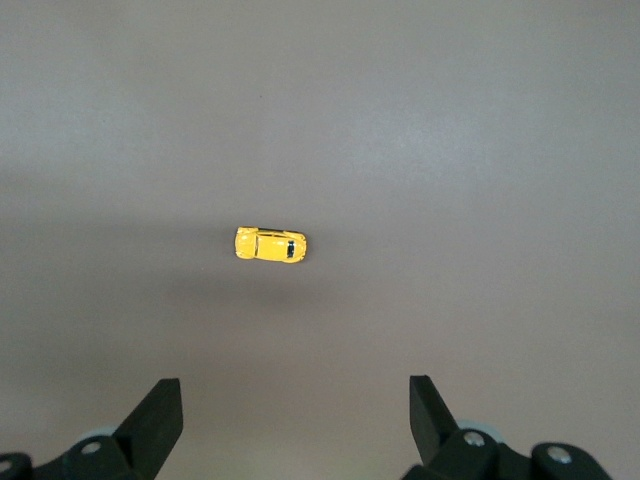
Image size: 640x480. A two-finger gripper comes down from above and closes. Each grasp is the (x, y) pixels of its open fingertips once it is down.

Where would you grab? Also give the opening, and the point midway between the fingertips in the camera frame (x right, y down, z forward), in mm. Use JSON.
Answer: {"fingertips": [[271, 263], [273, 223]], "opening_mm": 61, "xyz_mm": [-75, 2, 582]}

